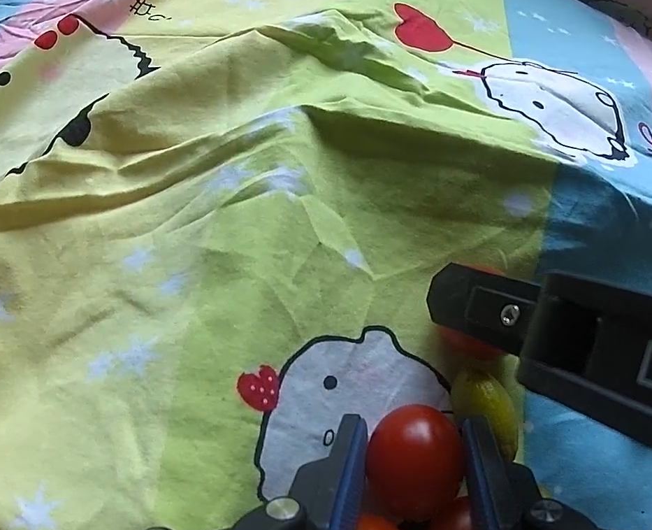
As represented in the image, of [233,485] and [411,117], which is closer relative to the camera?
[233,485]

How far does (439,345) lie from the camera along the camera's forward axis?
13.7cm

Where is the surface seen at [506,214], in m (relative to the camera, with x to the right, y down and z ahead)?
(0.067, -0.020, 0.150)

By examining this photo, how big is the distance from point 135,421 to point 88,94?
164mm

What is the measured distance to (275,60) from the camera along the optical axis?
7.00 inches

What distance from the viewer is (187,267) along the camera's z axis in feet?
0.405

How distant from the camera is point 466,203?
0.149m

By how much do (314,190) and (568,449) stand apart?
0.126 m

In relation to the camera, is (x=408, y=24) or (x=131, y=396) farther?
(x=408, y=24)

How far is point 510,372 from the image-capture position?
0.447 feet

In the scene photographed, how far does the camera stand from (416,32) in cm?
21.6

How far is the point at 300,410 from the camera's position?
0.109 metres

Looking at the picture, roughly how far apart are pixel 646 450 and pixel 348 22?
0.788 feet

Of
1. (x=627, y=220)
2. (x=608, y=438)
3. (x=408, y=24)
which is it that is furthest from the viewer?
(x=408, y=24)

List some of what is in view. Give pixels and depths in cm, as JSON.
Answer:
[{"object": "red tomato", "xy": [416, 460], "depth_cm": 9.8}, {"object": "cartoon-print bedsheet", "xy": [154, 256], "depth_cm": 13.3}]

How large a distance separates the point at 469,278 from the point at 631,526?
0.394ft

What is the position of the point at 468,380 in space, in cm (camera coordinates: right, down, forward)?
(4.3, 3.5, 12.2)

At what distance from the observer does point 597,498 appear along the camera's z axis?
115 millimetres
